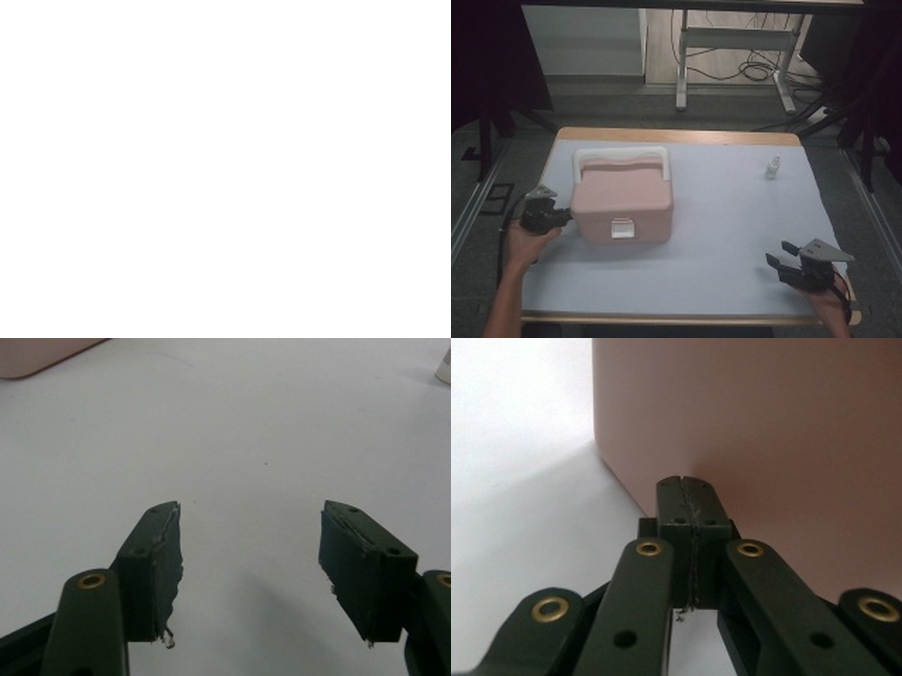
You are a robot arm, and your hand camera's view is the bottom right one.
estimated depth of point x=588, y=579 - 14 centimetres
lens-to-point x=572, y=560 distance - 14 centimetres
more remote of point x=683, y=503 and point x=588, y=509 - point x=588, y=509
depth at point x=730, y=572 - 7 centimetres
